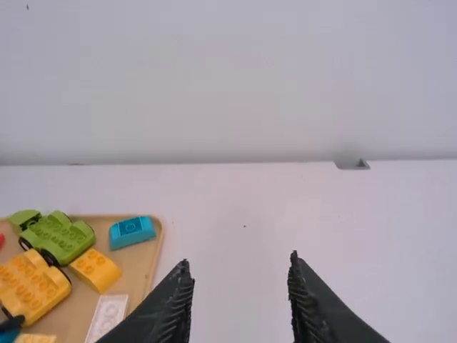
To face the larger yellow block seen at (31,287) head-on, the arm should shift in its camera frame down.
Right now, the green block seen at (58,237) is 37.2 cm from the gripper tips.
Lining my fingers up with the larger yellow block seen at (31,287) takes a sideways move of 22.9 cm left.
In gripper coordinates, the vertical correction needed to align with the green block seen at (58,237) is 17.0 cm down.
